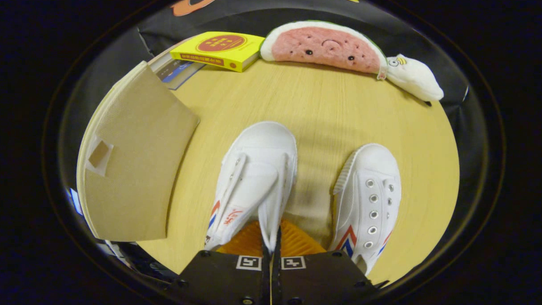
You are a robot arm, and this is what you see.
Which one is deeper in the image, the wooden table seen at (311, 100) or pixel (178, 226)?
the wooden table seen at (311, 100)
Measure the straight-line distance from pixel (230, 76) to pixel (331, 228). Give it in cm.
~38.2 cm
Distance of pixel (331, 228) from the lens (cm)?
~13.7 cm
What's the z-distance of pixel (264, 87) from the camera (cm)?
~25.2 cm
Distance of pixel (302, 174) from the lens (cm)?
~17.3 cm
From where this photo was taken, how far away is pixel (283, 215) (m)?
~0.153 m
